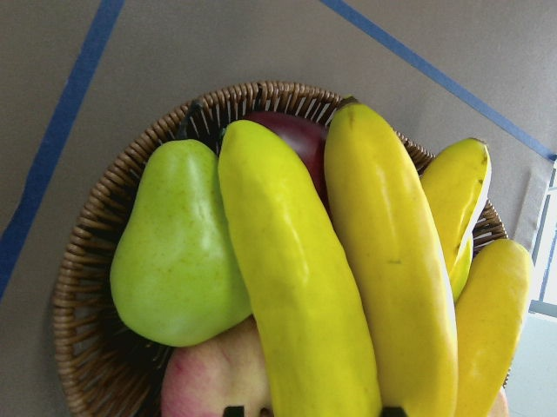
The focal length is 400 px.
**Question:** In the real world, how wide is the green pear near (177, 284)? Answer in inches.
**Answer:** Somewhere near 2.0 in.

